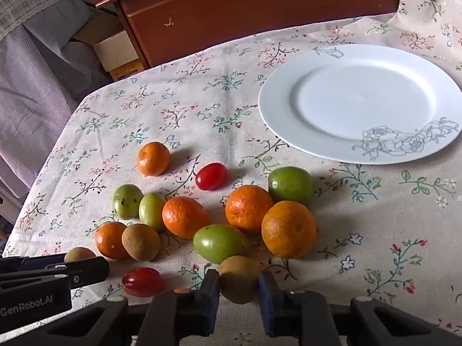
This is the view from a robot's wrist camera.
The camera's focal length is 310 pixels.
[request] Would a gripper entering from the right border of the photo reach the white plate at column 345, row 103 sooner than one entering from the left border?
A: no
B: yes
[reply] B
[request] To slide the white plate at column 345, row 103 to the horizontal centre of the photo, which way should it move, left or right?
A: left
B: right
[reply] A
